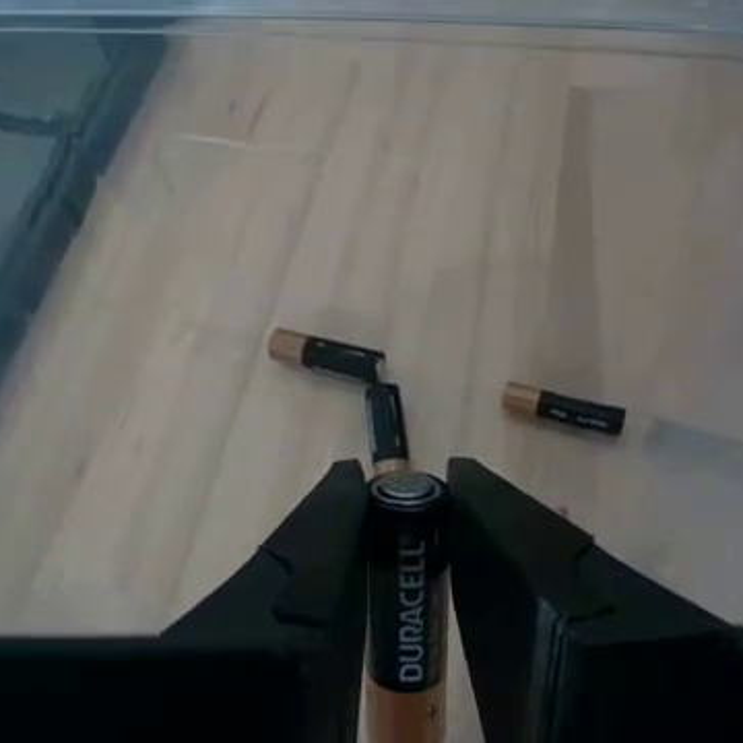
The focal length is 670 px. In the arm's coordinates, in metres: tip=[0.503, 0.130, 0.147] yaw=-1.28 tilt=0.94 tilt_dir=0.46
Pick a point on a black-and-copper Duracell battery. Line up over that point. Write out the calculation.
Black-and-copper Duracell battery: at (403, 599)
Going straight down, the gripper lands at: (394, 494)
Offset right in the picture ~ 0.001 m
Offset up in the picture ~ -0.019 m
Picture right, in the arm's axes = (cos(yaw), sin(yaw)) = (cos(-1.28), sin(-1.28)) = (0.287, -0.958)
Picture up, in the arm's axes = (-sin(yaw), cos(yaw)) = (0.958, 0.287)
Move = offset right * picture right + offset up * picture up = 0.001 * (0.287, -0.958) + (-0.019) * (0.958, 0.287) = (-0.018, -0.006) m
Target = tip + move = (0.503, 0.130) + (-0.018, -0.006) = (0.485, 0.124) m
Length of the move = sqrt((-0.018)**2 + (-0.006)**2) = 0.019 m
Already lined up (within 0.02 m)? 0.019 < 0.02, so yes
